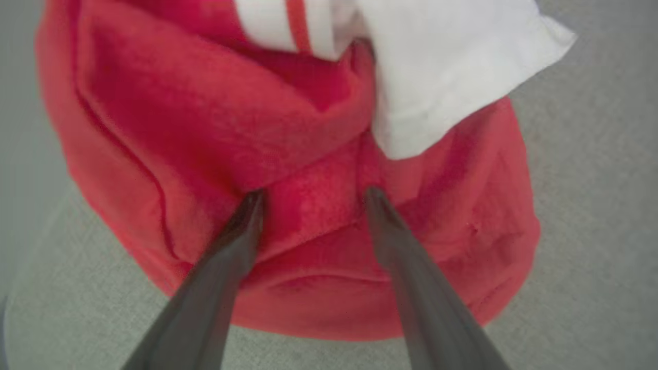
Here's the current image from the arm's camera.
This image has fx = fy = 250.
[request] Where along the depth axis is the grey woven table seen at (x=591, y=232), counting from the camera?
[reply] 4.9 in
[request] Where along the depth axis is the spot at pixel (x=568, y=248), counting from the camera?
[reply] 4.9 in
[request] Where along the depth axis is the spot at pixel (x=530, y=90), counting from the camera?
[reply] 5.0 in
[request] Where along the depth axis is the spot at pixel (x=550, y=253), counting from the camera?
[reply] 4.8 in
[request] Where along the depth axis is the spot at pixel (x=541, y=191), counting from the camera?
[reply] 4.9 in
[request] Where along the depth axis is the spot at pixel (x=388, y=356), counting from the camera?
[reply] 4.8 in
